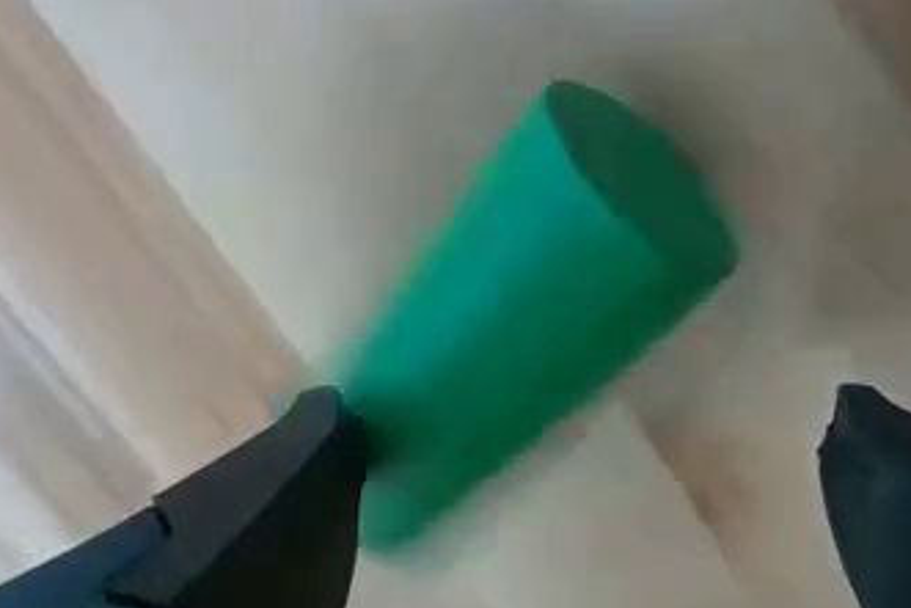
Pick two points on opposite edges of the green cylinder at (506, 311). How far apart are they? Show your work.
Physical size ≈ 5.1 cm
Edge pixels: (371, 447), (674, 144)
Size in pixels = √((674 - 371)² + (447 - 144)²) = 429 px
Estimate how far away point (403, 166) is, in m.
0.12
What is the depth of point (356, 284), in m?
0.13
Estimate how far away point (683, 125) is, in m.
0.11
